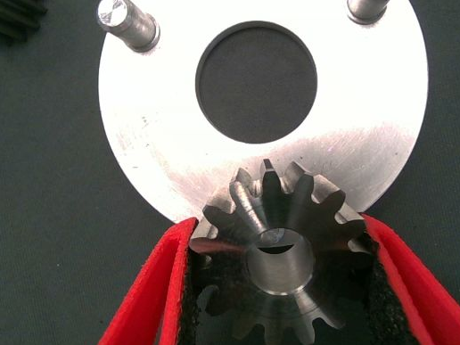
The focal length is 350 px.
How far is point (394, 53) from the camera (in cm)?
13.6
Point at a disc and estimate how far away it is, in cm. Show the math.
Pixel: (170, 151)
Opposite edges: (98, 80), (426, 61)
Span in the image = √((426 - 98)² + (80 - 61)²) = 329 px
True span ≈ 13.5 cm
Distance = focal length × true span / span in the image = 350 × 13.5 / 329 = 14.4 cm
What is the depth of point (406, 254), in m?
0.074
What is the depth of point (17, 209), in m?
0.159
